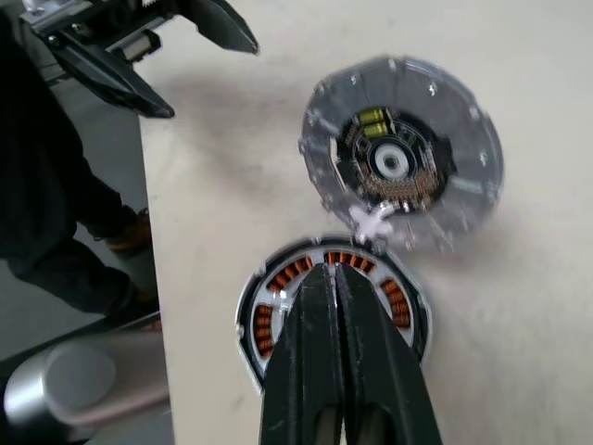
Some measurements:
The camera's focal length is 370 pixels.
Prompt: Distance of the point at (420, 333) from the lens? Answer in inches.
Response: 6.4in.

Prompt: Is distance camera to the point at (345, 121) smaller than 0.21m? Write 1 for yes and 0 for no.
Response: 1

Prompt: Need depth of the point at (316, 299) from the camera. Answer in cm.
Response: 8.0cm.

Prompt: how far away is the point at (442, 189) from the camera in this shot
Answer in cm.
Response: 15.6cm.

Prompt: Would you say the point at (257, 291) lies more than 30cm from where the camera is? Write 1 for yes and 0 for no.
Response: 0

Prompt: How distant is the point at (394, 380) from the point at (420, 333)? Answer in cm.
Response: 11.0cm.

